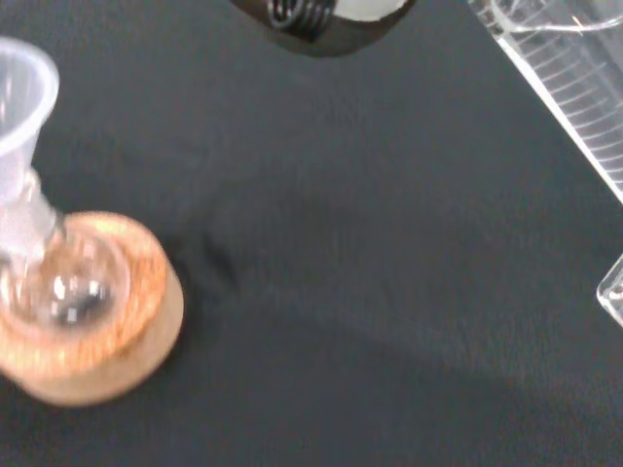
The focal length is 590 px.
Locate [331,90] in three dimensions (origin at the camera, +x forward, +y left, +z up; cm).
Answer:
(35.3, -1.0, 8.5)

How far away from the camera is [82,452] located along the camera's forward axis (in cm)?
23.5

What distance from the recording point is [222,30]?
0.394 m

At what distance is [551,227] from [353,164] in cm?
10.3

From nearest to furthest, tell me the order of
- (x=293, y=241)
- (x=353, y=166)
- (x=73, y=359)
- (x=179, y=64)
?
(x=73, y=359), (x=293, y=241), (x=353, y=166), (x=179, y=64)

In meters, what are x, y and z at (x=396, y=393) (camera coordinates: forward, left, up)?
(0.242, -0.033, -0.065)

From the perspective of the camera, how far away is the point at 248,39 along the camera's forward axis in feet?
1.265

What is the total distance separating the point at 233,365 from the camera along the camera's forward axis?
9.96 inches

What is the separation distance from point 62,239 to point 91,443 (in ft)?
0.266

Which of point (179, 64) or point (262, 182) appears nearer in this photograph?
point (262, 182)

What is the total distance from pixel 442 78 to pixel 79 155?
21.3cm

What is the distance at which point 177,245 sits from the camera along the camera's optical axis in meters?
0.291

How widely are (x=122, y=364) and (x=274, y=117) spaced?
16.8 cm

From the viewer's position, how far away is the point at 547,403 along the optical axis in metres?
0.237

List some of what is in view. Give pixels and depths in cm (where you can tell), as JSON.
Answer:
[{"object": "small round glass flask", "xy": [61, 284]}, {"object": "clear ruled cylinder", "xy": [565, 88]}, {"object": "black cloth", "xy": [370, 293], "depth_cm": 27.0}, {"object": "cork ring", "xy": [118, 341]}, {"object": "clear funnel", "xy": [17, 118]}]

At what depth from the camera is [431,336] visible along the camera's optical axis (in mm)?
257

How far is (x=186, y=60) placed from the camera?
376 millimetres

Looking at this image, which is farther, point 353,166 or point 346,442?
point 353,166
